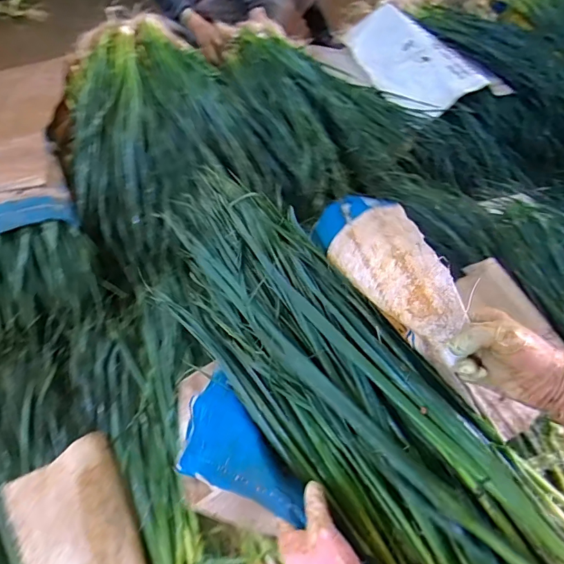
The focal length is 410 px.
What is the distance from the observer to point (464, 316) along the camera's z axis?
39.4 cm

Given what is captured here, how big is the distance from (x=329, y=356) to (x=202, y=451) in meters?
0.279

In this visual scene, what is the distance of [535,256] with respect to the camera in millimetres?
949

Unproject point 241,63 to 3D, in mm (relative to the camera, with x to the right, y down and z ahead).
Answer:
(-136, -739, 1380)

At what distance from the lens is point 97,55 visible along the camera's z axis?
1.232 meters

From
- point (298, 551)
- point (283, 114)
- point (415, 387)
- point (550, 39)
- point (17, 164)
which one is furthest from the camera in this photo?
point (550, 39)

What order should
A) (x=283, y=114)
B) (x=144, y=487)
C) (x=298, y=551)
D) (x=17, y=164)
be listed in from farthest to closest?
(x=283, y=114), (x=17, y=164), (x=144, y=487), (x=298, y=551)

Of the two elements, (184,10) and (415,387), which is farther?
(184,10)

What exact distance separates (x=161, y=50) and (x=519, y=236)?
1.157 metres

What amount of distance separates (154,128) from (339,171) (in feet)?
1.751

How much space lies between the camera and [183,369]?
83.5 cm

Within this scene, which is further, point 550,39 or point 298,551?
point 550,39

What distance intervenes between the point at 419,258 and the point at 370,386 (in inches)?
6.02

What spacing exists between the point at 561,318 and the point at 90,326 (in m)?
1.064

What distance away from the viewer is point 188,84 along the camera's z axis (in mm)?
1185

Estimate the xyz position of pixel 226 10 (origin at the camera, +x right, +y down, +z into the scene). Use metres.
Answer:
(-0.213, -1.040, 1.561)

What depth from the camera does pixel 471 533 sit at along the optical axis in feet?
1.264

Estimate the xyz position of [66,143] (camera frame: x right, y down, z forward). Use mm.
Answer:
(-608, -392, 1160)

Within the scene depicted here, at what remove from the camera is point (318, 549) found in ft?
1.282

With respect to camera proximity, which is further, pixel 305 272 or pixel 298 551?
pixel 305 272

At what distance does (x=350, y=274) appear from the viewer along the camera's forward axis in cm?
57.6

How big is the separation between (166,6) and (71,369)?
127.8 cm

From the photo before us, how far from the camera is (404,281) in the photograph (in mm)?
463
